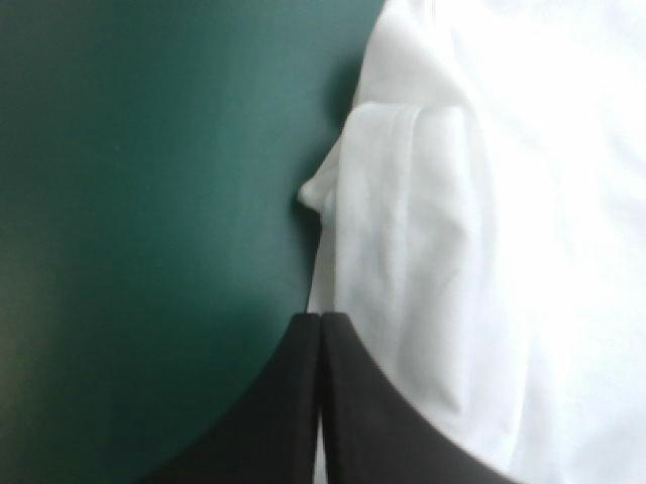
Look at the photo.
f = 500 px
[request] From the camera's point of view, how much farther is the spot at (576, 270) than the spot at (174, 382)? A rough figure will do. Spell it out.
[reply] Thirty-nine millimetres
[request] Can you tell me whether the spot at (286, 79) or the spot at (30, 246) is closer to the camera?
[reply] The spot at (30, 246)
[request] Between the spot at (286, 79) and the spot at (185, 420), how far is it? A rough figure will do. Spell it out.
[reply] One hundred twenty-four millimetres
